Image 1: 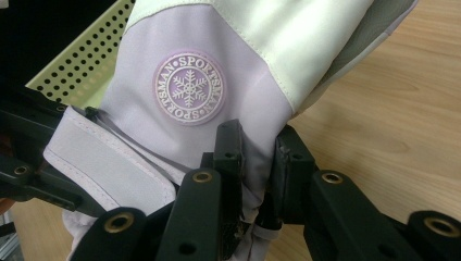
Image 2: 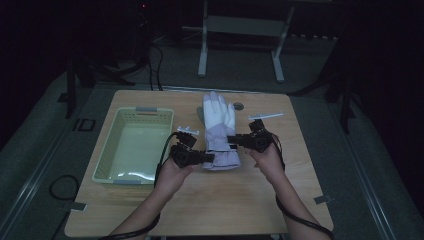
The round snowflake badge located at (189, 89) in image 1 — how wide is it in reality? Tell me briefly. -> I'd say 2.7 centimeters.
